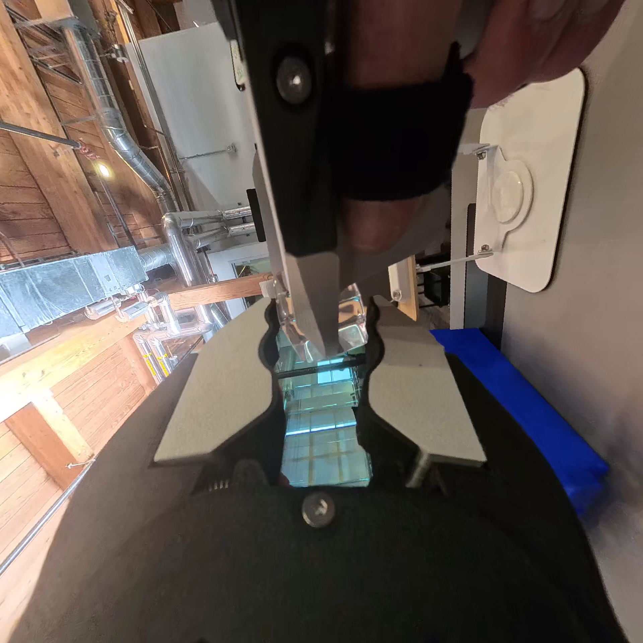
I want to know how far point column 638, row 91 is from the camera. (in m) Round it.
0.2
How far back from the lens is point column 15, row 103? (in m) Round it.
2.2
Does point column 98, row 192 or point column 395, row 564 sit farther from the camera?
point column 98, row 192
Point column 25, row 601 and point column 641, row 635: which is further from the camera?
point column 25, row 601
